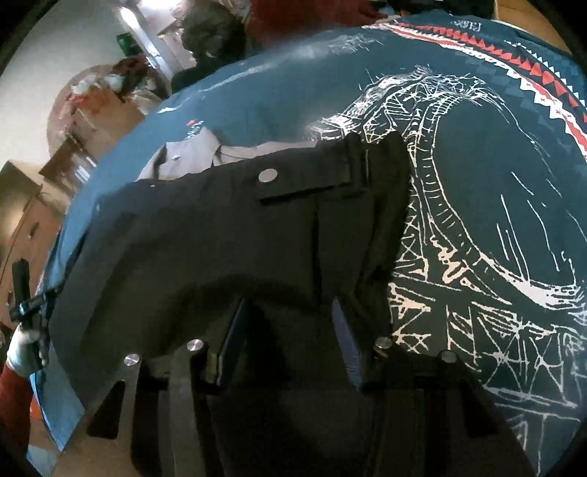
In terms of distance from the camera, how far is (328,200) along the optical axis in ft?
0.408

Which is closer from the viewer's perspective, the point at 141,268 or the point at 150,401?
the point at 150,401

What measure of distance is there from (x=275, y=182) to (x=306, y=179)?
0.067 feet

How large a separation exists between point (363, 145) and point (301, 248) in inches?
3.69

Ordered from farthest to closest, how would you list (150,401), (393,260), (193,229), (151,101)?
(151,101)
(193,229)
(393,260)
(150,401)

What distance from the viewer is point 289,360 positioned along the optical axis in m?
0.101

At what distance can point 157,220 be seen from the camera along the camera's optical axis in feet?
0.577

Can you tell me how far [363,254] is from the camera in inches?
4.01

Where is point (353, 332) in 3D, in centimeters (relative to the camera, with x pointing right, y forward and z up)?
(2.3, 7.3, -3.1)

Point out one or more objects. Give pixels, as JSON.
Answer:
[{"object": "beige garment", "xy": [183, 157]}]

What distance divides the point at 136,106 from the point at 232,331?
2370 millimetres

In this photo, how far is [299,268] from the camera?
107mm

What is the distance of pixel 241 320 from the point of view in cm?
9.5

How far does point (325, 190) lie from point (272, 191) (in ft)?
0.106

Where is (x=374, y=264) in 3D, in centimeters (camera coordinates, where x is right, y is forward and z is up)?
(4.0, 9.9, -1.0)

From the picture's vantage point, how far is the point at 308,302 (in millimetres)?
102

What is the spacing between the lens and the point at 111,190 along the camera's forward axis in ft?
1.190

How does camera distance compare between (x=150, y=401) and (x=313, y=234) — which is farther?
(x=313, y=234)
